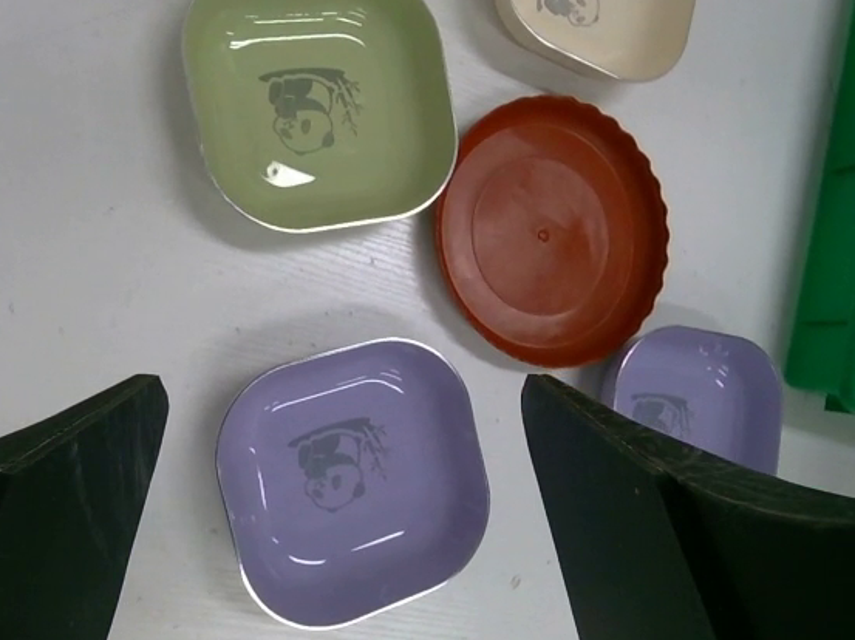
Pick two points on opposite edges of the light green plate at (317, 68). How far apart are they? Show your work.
True size ~ 14.1 cm
Edge pixels: (197, 111), (444, 69)
Size in the image = sqrt((444 - 197)**2 + (111 - 69)**2) = 251 px
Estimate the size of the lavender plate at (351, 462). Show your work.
True size ~ 14.4 cm
Edge pixels: (322, 354), (385, 608)
Size in the image = sqrt((385 - 322)**2 + (608 - 354)**2) = 262 px
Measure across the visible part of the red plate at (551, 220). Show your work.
True size ~ 17.1 cm
Edge pixels: (510, 354), (599, 111)
Size in the image = sqrt((599 - 510)**2 + (354 - 111)**2) = 259 px
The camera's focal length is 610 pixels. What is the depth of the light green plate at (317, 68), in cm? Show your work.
Distance = focal length * true size / size in the image = 610 * 14.1 / 251 = 34.3 cm
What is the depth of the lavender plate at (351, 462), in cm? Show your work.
Distance = focal length * true size / size in the image = 610 * 14.4 / 262 = 33.5 cm
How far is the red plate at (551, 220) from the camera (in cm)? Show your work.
Distance = focal length * true size / size in the image = 610 * 17.1 / 259 = 40.3 cm
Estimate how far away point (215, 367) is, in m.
0.332
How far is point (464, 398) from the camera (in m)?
0.344
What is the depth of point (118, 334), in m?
0.317
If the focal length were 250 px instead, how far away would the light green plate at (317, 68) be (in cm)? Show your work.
Distance = focal length * true size / size in the image = 250 * 14.1 / 251 = 14.0 cm
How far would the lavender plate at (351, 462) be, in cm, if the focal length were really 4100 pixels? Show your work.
Distance = focal length * true size / size in the image = 4100 * 14.4 / 262 = 225.3 cm
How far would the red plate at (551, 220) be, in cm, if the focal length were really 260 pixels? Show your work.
Distance = focal length * true size / size in the image = 260 * 17.1 / 259 = 17.2 cm
